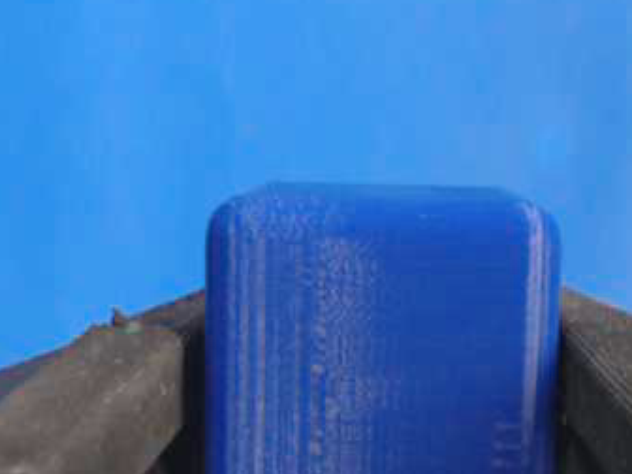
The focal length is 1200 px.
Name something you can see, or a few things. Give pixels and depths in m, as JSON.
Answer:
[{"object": "blue block", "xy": [380, 369], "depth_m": 0.124}]

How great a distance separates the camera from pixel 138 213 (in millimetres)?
351

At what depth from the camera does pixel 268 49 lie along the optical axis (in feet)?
1.136

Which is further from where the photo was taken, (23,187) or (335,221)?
(23,187)

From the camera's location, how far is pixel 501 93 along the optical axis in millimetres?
347

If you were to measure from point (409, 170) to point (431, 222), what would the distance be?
226 millimetres

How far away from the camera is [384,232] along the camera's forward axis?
12.4cm

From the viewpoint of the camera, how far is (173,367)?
12.8 cm

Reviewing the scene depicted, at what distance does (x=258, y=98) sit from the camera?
1.142 feet

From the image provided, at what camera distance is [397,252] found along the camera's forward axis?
12.4 centimetres

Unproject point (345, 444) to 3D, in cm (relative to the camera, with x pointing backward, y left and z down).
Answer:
(-12.4, -0.3, 2.2)

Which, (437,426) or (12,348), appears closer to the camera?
(437,426)

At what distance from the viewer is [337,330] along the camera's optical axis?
0.125 m

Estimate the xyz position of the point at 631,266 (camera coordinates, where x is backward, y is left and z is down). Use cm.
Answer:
(-35.1, -9.3, 0.9)

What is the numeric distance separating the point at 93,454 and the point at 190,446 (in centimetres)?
3.5

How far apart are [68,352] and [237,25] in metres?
0.226

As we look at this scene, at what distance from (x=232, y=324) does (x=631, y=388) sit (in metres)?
0.041

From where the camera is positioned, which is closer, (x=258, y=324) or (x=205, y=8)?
(x=258, y=324)
